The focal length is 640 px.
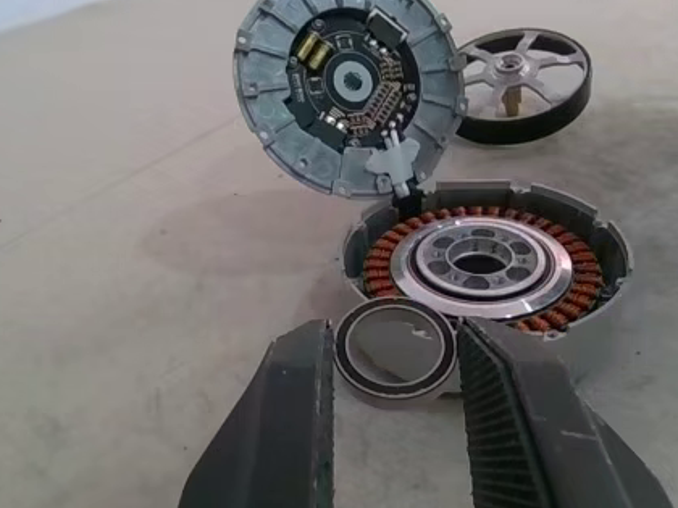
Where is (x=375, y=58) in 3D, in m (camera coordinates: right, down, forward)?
(0.014, -0.073, 0.241)

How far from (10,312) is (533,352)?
0.22 m

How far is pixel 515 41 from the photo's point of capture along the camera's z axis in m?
0.36

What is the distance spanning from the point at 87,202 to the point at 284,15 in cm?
14.7

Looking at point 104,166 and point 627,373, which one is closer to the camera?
point 627,373

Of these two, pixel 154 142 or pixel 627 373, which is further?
pixel 154 142

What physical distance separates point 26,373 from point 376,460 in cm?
12.6

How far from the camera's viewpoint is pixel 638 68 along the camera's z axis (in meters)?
0.41

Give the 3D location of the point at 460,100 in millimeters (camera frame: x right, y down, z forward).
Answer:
(47, -58, 245)

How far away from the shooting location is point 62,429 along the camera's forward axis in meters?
0.19

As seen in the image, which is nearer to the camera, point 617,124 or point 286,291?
point 286,291

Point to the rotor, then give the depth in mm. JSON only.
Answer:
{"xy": [523, 60], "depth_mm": 334}

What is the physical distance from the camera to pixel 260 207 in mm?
295

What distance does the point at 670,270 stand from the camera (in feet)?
0.77

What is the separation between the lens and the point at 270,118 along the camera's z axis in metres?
0.22

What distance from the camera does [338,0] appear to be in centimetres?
23.3

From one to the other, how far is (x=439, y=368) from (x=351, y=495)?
42mm

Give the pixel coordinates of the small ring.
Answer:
(399, 353)

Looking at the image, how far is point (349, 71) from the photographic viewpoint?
0.777ft
